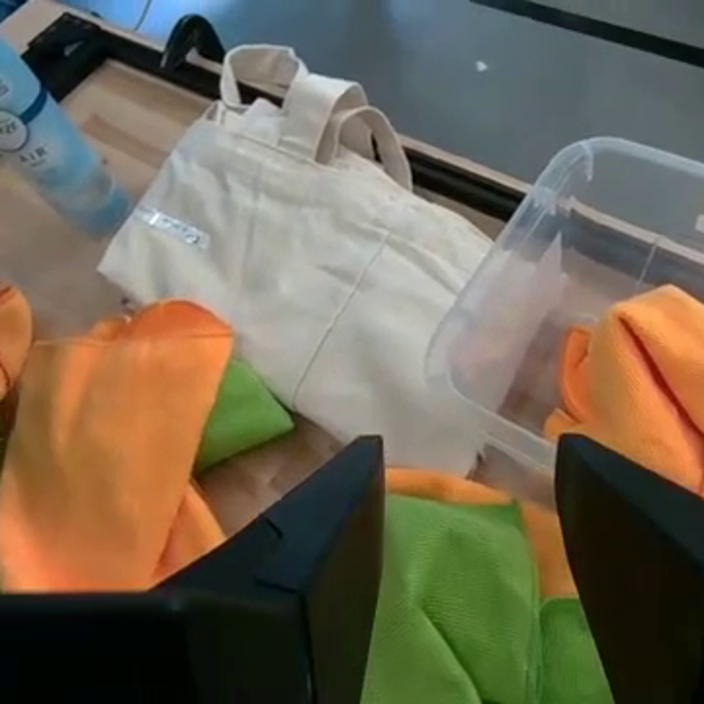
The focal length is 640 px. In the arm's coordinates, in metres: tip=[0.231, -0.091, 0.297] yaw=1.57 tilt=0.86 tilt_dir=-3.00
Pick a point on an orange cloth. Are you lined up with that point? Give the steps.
Orange cloth: at (104, 519)
Spot straight below the gripper: (518, 615)
Error right in the picture ≈ -0.259 m
Error up in the picture ≈ 0.063 m
Picture right, in the arm's axes = (cos(yaw), sin(yaw)) = (cos(1.57), sin(1.57)) = (0.001, 1.000)
Picture up, in the arm's axes = (-sin(yaw), cos(yaw)) = (-1.000, 0.001)
Move = error right × picture right + error up × picture up = -0.259 × (0.001, 1.000) + 0.063 × (-1.000, 0.001) = (-0.063, -0.259) m
New position = tip + move = (0.231, -0.091) + (-0.063, -0.259) = (0.168, -0.350) m
Length of the move = √((-0.063)² + (-0.259)²) = 0.267 m
Lined up (within 0.02 m)? 0.267 ≥ 0.02, so no
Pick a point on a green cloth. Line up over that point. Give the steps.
Green cloth: at (247, 421)
Spot straight below the gripper: (518, 615)
Error right in the picture ≈ -0.173 m
Error up in the picture ≈ 0.127 m
Picture right, in the arm's axes = (cos(yaw), sin(yaw)) = (cos(1.57), sin(1.57)) = (0.001, 1.000)
Picture up, in the arm's axes = (-sin(yaw), cos(yaw)) = (-1.000, 0.001)
Move = error right × picture right + error up × picture up = -0.173 × (0.001, 1.000) + 0.127 × (-1.000, 0.001) = (-0.127, -0.173) m
New position = tip + move = (0.231, -0.091) + (-0.127, -0.173) = (0.104, -0.264) m
Length of the move = √((-0.127)² + (-0.173)²) = 0.215 m
Already lined up (within 0.02 m)? 0.215 ≥ 0.02, so no
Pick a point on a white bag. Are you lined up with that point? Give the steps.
White bag: at (282, 233)
Spot straight below the gripper: (518, 615)
Error right in the picture ≈ -0.160 m
Error up in the picture ≈ 0.276 m
Picture right, in the arm's axes = (cos(yaw), sin(yaw)) = (cos(1.57), sin(1.57)) = (0.001, 1.000)
Picture up, in the arm's axes = (-sin(yaw), cos(yaw)) = (-1.000, 0.001)
Move = error right × picture right + error up × picture up = -0.160 × (0.001, 1.000) + 0.276 × (-1.000, 0.001) = (-0.276, -0.160) m
New position = tip + move = (0.231, -0.091) + (-0.276, -0.160) = (-0.045, -0.251) m
Length of the move = √((-0.276)² + (-0.160)²) = 0.319 m
Lined up (within 0.02 m)? 0.319 ≥ 0.02, so no
